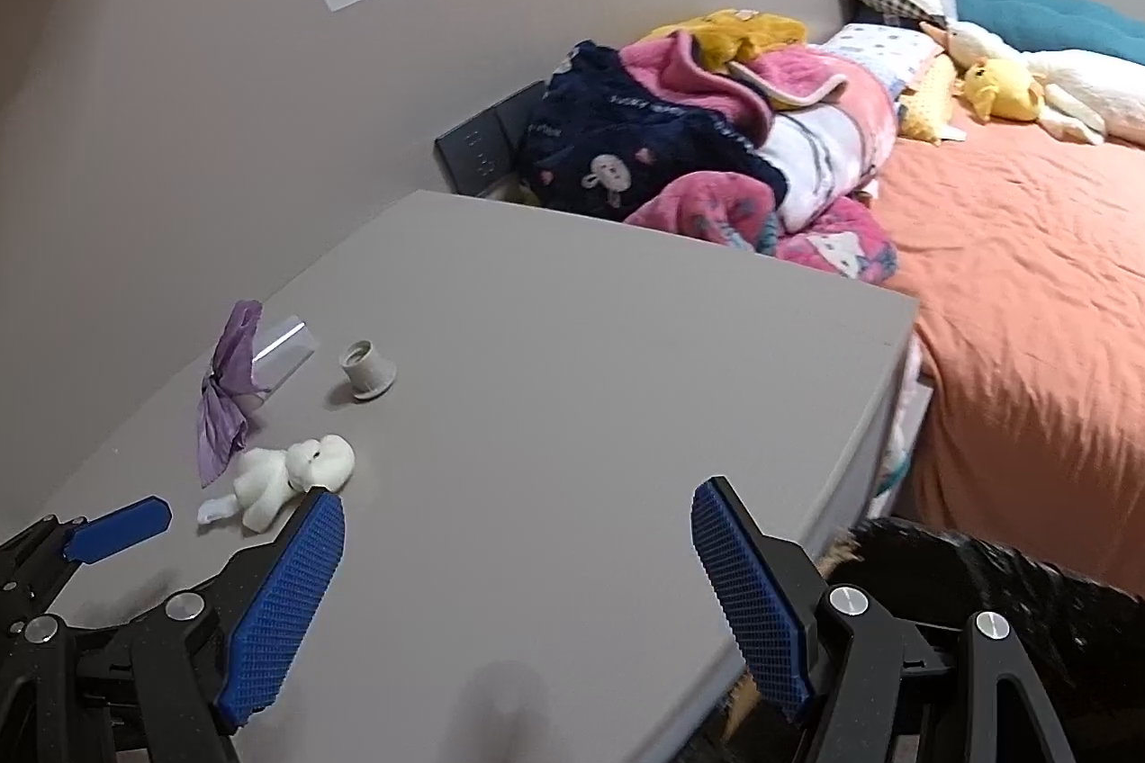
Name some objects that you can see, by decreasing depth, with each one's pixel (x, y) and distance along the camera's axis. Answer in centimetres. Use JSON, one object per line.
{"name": "patterned pillow", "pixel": [898, 57], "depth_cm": 89.7}
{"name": "navy blue blanket", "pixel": [598, 143], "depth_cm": 52.5}
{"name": "pink blanket", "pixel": [669, 67], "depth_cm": 50.6}
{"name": "pink blanket", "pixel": [736, 210], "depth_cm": 42.3}
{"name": "purple cloth", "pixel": [224, 426], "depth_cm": 33.2}
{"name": "small grey cup", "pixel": [369, 373], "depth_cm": 32.3}
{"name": "white plush toy", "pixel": [265, 481], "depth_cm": 26.7}

